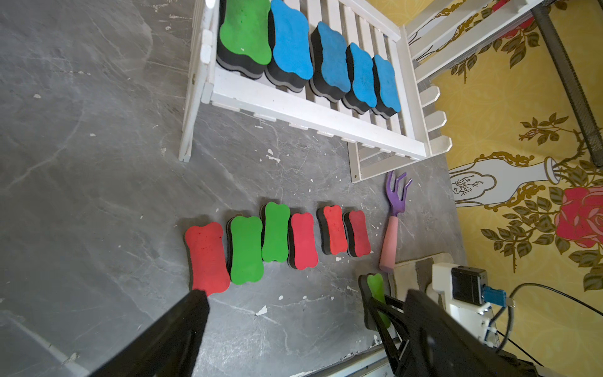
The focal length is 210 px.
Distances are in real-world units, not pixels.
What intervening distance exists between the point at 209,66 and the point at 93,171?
174 mm

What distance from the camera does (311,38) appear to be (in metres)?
0.214

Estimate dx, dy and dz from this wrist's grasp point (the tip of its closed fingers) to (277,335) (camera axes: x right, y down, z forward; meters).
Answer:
(-0.032, 0.129, 0.170)

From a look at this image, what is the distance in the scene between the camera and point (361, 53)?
0.794 ft

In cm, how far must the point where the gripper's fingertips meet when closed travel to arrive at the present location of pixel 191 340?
4.8

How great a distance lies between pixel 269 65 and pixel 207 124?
0.148 meters

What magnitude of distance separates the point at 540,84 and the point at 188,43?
84.4 cm

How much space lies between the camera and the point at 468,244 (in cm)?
65.1

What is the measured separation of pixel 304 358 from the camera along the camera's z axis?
277 mm

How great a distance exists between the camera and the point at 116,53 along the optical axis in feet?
0.791

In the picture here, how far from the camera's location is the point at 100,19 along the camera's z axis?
9.43 inches

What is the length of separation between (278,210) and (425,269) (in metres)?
0.374

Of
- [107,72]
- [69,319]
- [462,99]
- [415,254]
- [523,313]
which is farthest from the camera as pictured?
[462,99]

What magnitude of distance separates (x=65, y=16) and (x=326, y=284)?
435 mm

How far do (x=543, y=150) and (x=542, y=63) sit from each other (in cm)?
22.2

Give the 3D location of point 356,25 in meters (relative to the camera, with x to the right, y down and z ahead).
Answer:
(0.078, -0.212, 0.303)

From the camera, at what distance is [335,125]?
0.665ft

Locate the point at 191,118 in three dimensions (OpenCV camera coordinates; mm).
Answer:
(-90, -49, 170)

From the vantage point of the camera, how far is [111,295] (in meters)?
0.195

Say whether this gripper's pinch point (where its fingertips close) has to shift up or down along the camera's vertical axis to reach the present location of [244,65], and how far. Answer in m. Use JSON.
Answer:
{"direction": "up", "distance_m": 0.135}

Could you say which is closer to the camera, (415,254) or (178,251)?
(178,251)

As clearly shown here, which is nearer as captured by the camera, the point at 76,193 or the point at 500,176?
the point at 76,193

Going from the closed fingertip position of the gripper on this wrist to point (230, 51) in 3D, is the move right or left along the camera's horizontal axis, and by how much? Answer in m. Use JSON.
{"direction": "left", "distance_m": 0.050}

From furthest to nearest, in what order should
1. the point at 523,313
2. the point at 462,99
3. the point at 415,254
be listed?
the point at 462,99
the point at 523,313
the point at 415,254

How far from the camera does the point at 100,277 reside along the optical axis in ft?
0.635

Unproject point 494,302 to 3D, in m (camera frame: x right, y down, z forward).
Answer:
(0.196, 0.114, 0.214)

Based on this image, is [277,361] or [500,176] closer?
[277,361]
